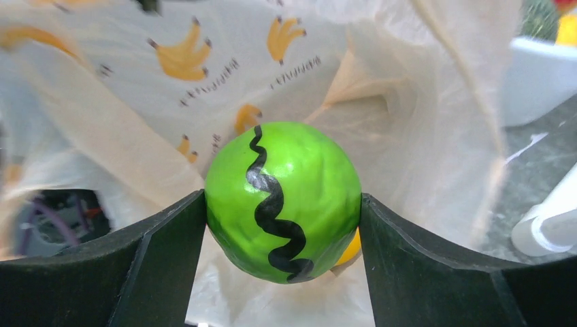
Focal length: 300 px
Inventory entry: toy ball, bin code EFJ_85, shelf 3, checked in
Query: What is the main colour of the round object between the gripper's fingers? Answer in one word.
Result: Green
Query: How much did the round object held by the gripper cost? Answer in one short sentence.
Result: The photo can't show what it cost.
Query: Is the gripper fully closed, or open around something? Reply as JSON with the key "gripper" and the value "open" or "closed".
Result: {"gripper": "open"}
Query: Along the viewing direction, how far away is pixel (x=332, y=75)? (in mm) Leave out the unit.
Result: 420
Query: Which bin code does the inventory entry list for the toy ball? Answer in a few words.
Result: Bin code EFJ_85
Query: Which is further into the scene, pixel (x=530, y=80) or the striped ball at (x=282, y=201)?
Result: pixel (x=530, y=80)
